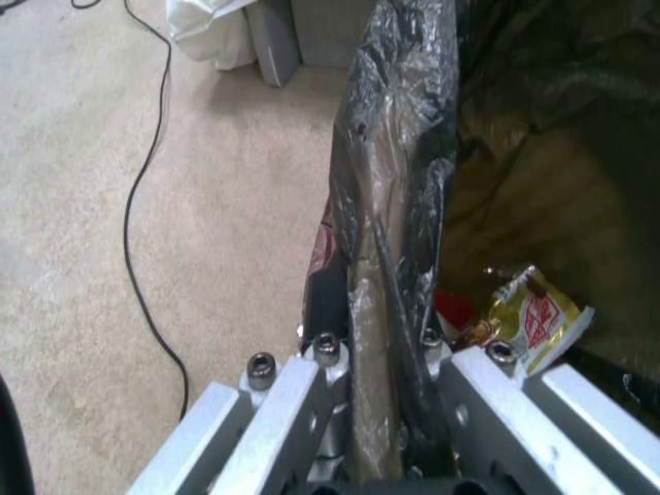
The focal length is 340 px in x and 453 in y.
Q: Estimate the distance from the camera to the surface at column 180, row 349. In centimetres, please. Just the number.
A: 53.3
Q: What depth does the camera see the surface at column 8, row 291 at, in centimetres? Just the number.
A: 60.8
Q: how far is it the surface at column 8, row 291 to the surface at column 180, row 349
In centimetres, please. Just the number.
A: 36.7
Q: please estimate depth for the surface at column 286, row 78
In centimetres, please. Just the number.
A: 79.6
Q: Let me know the depth of the surface at column 168, row 317. In centimetres, please. Just the number.
A: 55.9
Q: Is the surface at column 34, row 42 out past 200 centimetres from the camera? Write 1 for yes and 0 for no.
A: 0
Q: How far is the surface at column 318, row 128 from where the picture was taken, in centimetres? Just the number.
A: 72.2
Q: Give me the depth of the surface at column 4, row 171. In centimetres, please. Just the number.
A: 75.7
